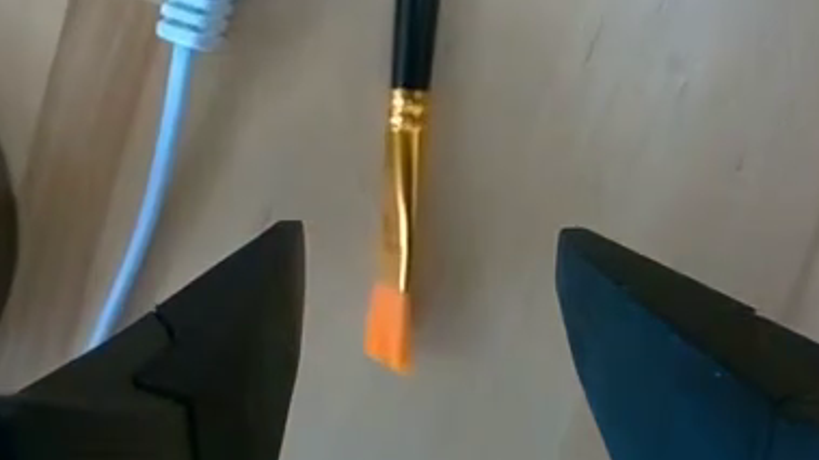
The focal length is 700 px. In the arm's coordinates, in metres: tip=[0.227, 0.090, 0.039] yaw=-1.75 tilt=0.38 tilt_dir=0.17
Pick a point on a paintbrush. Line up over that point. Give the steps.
Paintbrush: at (415, 39)
Where the gripper would land: (442, 224)
Error right in the image ≈ -0.005 m
Error up in the image ≈ 0.038 m
Image right, in the arm's axes = (cos(yaw), sin(yaw)) = (cos(-1.75), sin(-1.75)) = (-0.178, -0.984)
Image up, in the arm's axes = (-sin(yaw), cos(yaw)) = (0.984, -0.178)
Move = error right × image right + error up × image up = -0.005 × (-0.178, -0.984) + 0.038 × (0.984, -0.178) = (0.038, -0.002) m
Target = tip + move = (0.227, 0.090) + (0.038, -0.002) = (0.265, 0.088) m
Length of the move = √(0.038² + (-0.002)²) = 0.038 m
Lined up already (within 0.02 m)? 0.038 ≥ 0.02, so no
